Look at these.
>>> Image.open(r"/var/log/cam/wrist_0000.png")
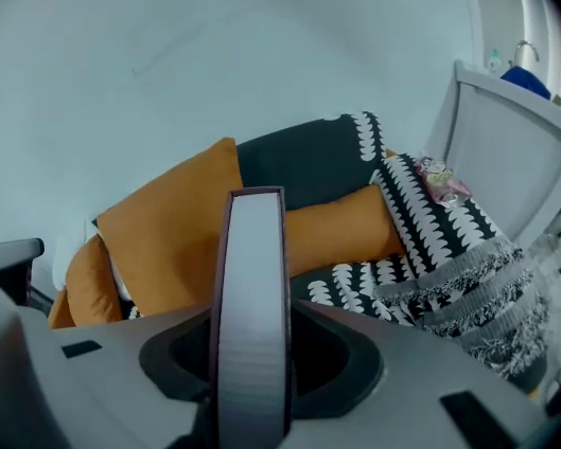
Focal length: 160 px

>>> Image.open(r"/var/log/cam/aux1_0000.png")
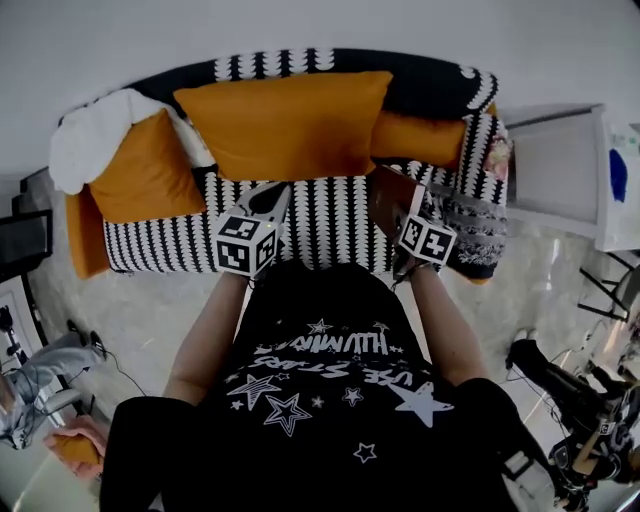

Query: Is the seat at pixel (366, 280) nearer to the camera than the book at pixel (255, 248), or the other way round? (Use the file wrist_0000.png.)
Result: book
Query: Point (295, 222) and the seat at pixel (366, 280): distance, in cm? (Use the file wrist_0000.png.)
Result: 21.5
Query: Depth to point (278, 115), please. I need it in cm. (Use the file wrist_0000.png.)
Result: 35.9
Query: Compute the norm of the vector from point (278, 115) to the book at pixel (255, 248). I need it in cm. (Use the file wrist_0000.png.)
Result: 40.0
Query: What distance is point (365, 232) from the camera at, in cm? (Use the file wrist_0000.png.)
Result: 34.5
